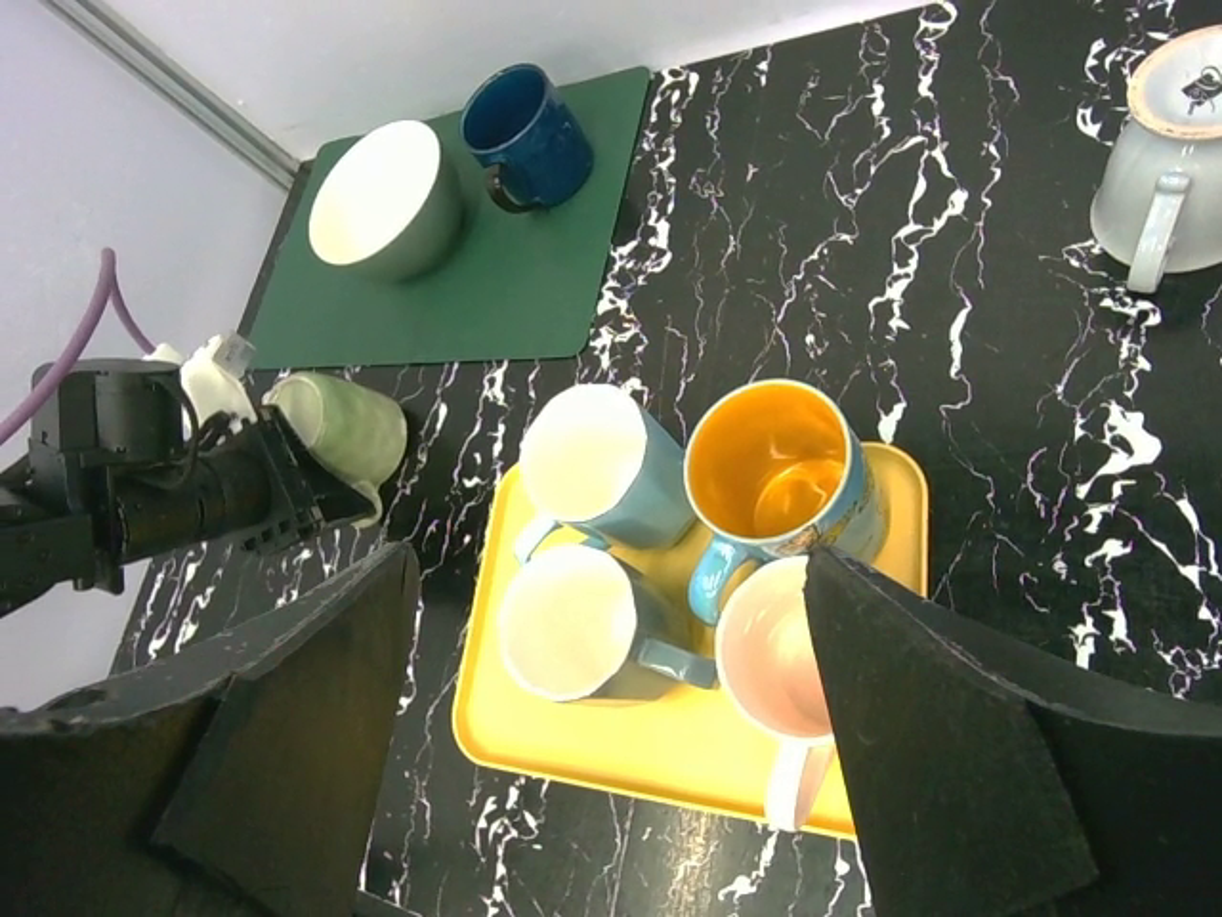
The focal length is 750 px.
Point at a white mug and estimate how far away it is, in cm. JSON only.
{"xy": [1156, 211], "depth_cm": 37.7}
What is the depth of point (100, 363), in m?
0.42
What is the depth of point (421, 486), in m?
0.63
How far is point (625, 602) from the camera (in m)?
0.38
